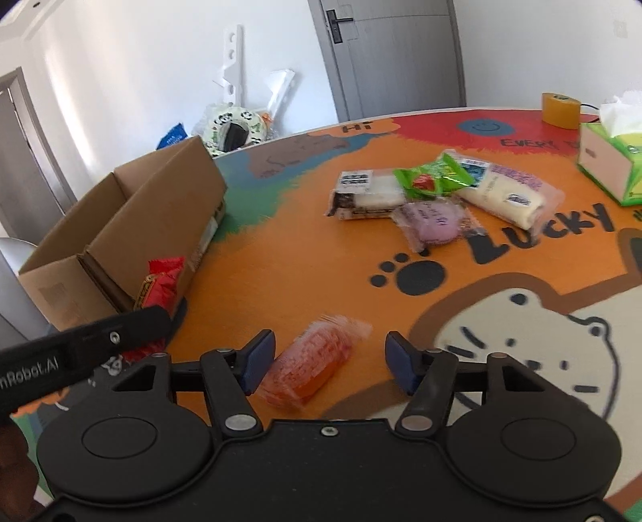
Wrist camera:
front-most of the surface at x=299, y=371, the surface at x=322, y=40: the surface at x=299, y=371
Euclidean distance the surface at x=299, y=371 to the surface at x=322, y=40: 1.885 meters
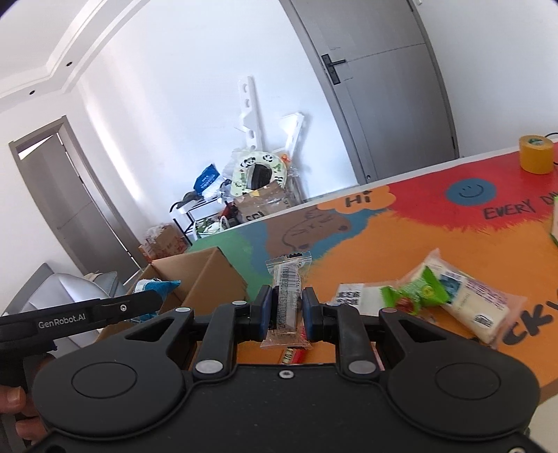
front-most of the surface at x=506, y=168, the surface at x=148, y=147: the surface at x=506, y=168
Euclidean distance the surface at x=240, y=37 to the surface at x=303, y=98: 0.662 meters
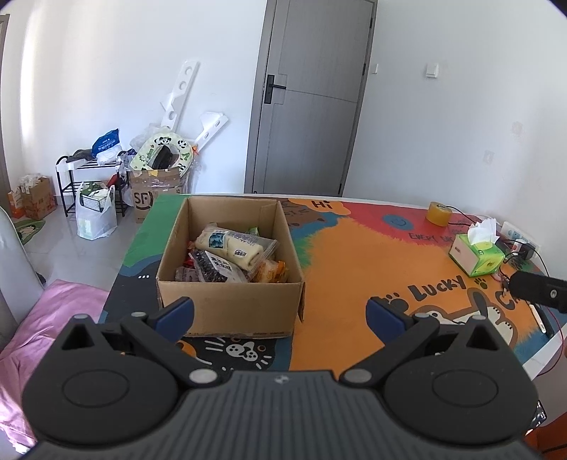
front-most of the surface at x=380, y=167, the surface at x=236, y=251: the surface at x=236, y=251
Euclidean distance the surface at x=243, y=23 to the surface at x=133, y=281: 1.921 meters
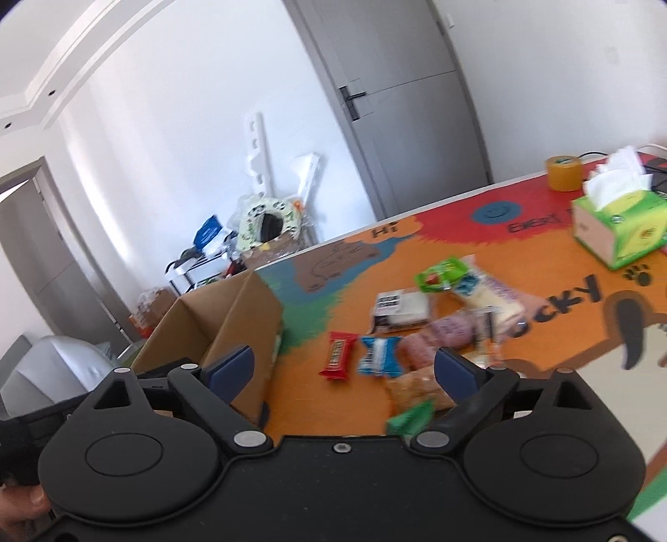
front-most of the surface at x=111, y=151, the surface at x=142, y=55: the surface at x=142, y=55
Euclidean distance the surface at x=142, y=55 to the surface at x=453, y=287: 2.474 meters
